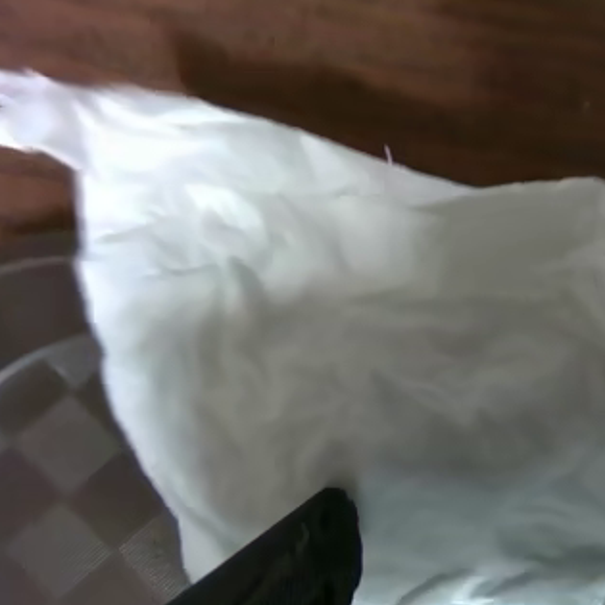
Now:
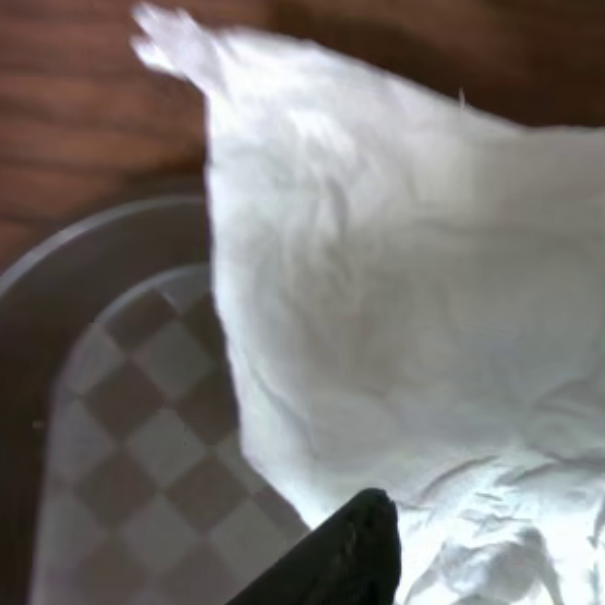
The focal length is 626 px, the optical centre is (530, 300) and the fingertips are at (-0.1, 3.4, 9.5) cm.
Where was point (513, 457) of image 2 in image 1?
[490, 565]
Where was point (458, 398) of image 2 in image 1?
[417, 503]
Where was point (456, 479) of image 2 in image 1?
[423, 598]
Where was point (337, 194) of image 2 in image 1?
[246, 278]
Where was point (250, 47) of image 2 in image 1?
[124, 109]
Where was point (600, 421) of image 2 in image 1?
[591, 518]
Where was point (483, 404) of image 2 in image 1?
[448, 507]
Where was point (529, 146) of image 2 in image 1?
[478, 205]
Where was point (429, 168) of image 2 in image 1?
[358, 238]
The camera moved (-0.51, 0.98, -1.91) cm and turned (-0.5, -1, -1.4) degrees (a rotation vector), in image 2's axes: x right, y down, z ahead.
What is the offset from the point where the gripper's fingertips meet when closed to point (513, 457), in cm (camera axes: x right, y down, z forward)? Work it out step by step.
In image 1: (490, 565)
Lens distortion: small
With the camera's turn undone = (490, 565) rotated by (0.5, 1, 1.4) degrees = (495, 557)
Disparity in y = 557 − 457 = 100 px
Pixels from centre = 557 − 300 = 257 px
Depth = (focal length × move down − pixels from centre × move ahead) ÷ disparity = (626 × 0.98 − 257 × (-1.91)) ÷ 100 = (613.48 − (-490.87)) ÷ 100 = 1104.35 ÷ 100 = 11.0 cm
Right of the camera = (x − centre x) × depth ÷ focal length = (513 − 530) × 11.0 ÷ 626 = -0.3 cm
Down from the camera = (y − centre y) × depth ÷ focal length = (457 − 300) × 11.0 ÷ 626 = 2.8 cm
Offset = (right, down, depth) − fingertips = (-0.3, 2.8, 11.0) − (-0.1, 3.4, 9.5) = (-0.2, -0.6, 1.5) cm
Would the fingertips close on that exact spot? no
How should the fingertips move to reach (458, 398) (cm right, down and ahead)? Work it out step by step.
In image 1: (417, 503)
Lens distortion: small
With the camera's turn undone = (417, 503) rotated by (0.5, 1, 1.4) degrees = (424, 494)
Disparity in y = 494 − 398 = 96 px
Pixels from centre = 494 − 300 = 194 px
Depth = (focal length × move down − pixels from centre × move ahead) ÷ disparity = (626 × 0.98 − 194 × (-1.91)) ÷ 96 = (613.48 − (-370.54)) ÷ 96 = 984.02 ÷ 96 = 10.3 cm
Right of the camera = (x − centre x) × depth ÷ focal length = (458 − 530) × 10.3 ÷ 626 = -1.2 cm
Down from the camera = (y − centre y) × depth ÷ focal length = (398 − 300) × 10.3 ÷ 626 = 1.6 cm
Offset = (right, down, depth) − fingertips = (-1.2, 1.6, 10.3) − (-0.1, 3.4, 9.5) = (-1.1, -1.8, 0.8) cm
Would the fingertips close on that exact spot? maybe
